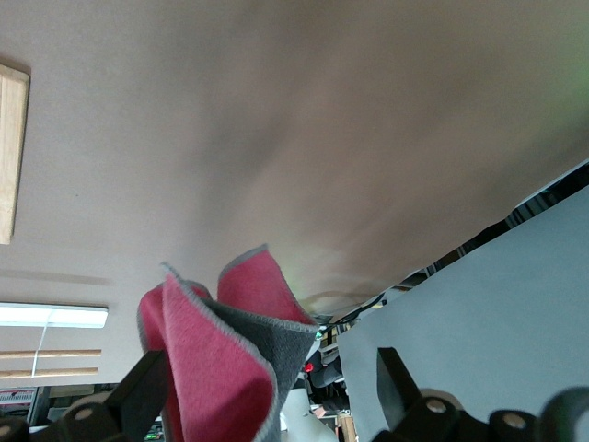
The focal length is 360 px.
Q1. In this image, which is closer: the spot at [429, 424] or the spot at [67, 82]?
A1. the spot at [429, 424]

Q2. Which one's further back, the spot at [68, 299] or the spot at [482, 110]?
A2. the spot at [68, 299]

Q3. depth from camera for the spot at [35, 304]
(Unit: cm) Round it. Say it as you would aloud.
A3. seventy-eight centimetres

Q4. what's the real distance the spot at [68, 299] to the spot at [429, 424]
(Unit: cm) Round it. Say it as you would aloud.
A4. eighty-eight centimetres

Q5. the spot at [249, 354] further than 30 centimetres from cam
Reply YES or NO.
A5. NO

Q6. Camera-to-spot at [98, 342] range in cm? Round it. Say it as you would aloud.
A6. one hundred three centimetres

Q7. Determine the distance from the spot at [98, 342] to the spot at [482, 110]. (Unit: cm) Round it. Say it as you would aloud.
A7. one hundred eleven centimetres

